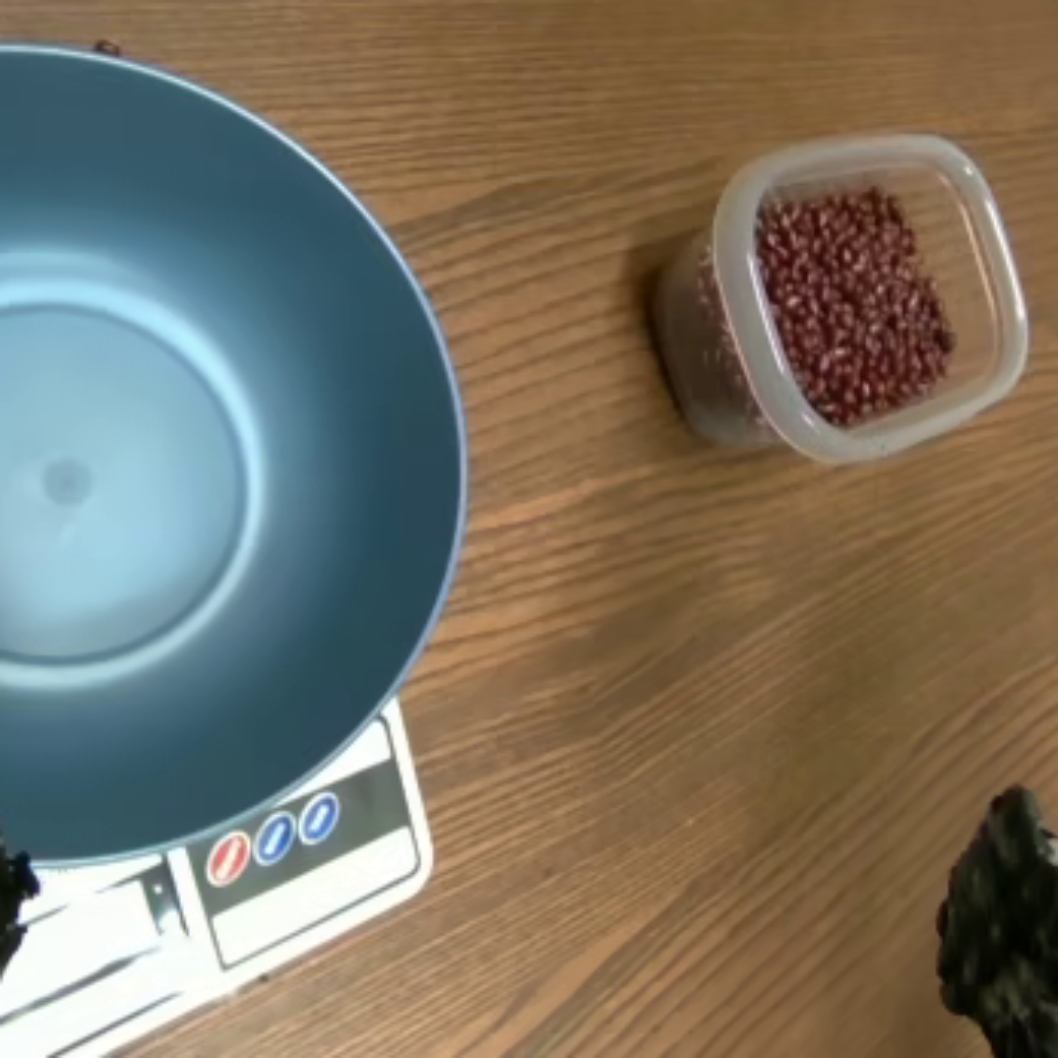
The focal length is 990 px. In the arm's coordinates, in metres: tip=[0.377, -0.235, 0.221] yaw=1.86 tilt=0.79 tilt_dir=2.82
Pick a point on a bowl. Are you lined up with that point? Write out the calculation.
Bowl: at (19, 461)
Where the gripper would land if lowered straight down: (153, 751)
Offset right in the image: about -0.032 m
Offset up in the image: about 0.070 m
Image right, in the arm's axes = (cos(yaw), sin(yaw)) = (cos(1.86), sin(1.86)) = (-0.285, 0.958)
Image up, in the arm's axes = (-sin(yaw), cos(yaw)) = (-0.958, -0.285)
Move = offset right * image right + offset up * image up = -0.032 * (-0.285, 0.958) + 0.070 * (-0.958, -0.285) = (-0.058, -0.051) m
Goal = tip + move = (0.377, -0.235) + (-0.058, -0.051) = (0.319, -0.286) m
Length of the move = sqrt((-0.058)^2 + (-0.051)^2) = 0.077 m
Lined up (within 0.02 m)? 0.077 >= 0.02, so no
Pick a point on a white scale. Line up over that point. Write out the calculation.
White scale: at (153, 931)
Where the gripper would land if lowered straight down: (153, 751)
Offset right in the image: about 0.013 m
Offset up in the image: about -0.053 m
Image right, in the arm's axes = (cos(yaw), sin(yaw)) = (cos(1.86), sin(1.86)) = (-0.285, 0.958)
Image up, in the arm's axes = (-sin(yaw), cos(yaw)) = (-0.958, -0.285)
Move = offset right * image right + offset up * image up = 0.013 * (-0.285, 0.958) + (-0.053) * (-0.958, -0.285) = (0.047, 0.028) m
Goal = tip + move = (0.377, -0.235) + (0.047, 0.028) = (0.424, -0.207) m
Length of the move = sqrt(0.047^2 + 0.028^2) = 0.055 m
Lined up before moving (within 0.02 m)? 0.055 >= 0.02, so no
